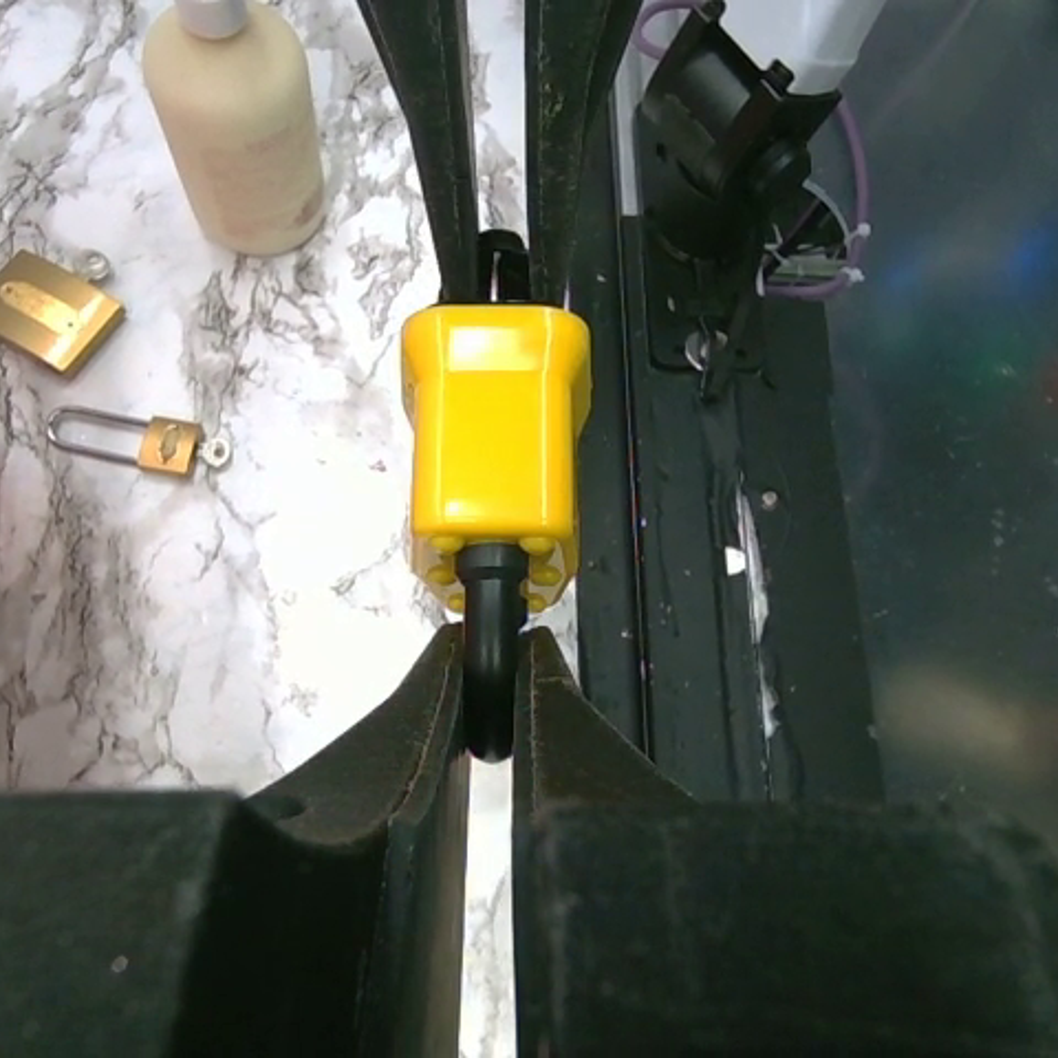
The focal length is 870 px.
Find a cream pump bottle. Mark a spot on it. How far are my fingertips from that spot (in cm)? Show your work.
Where the fingertips would meet: at (497, 648), depth ≈ 14.9 cm
Cream pump bottle: at (223, 60), depth ≈ 39.2 cm
Forward = object depth - fingertip depth = 39.2 - 14.9 = 24.3 cm
Right of the fingertips ≈ -13.6 cm
Down from the fingertips ≈ -23.8 cm
Straight-line distance = √(forward² + right² + down²) = √(24.3² + (-13.6)² + (-23.8)²) = 36.6 cm
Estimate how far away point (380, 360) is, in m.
0.49
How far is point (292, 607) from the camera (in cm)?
44.6
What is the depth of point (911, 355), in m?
0.54
